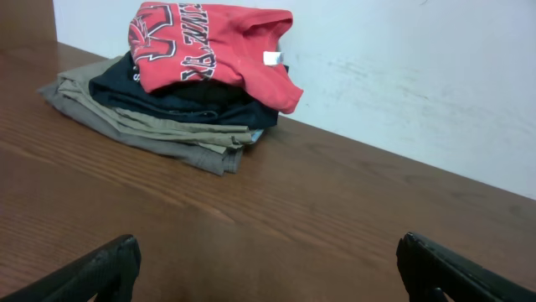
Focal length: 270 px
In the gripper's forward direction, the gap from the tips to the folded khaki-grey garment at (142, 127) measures 11.3 in.
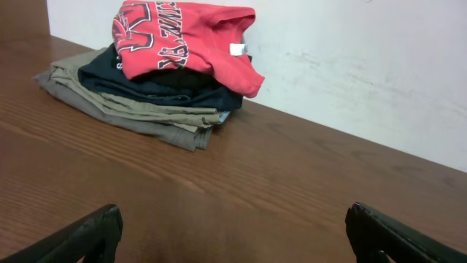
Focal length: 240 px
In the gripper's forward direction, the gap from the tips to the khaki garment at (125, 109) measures 11.2 in.
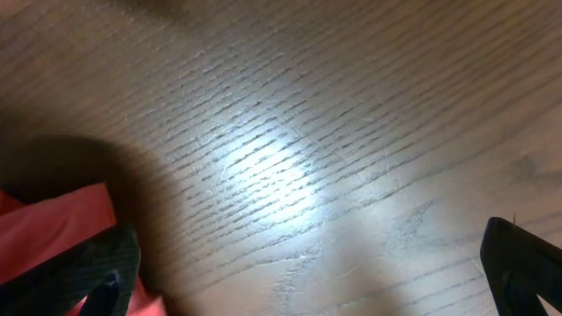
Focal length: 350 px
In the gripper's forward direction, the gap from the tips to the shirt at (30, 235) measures 1.8 in.
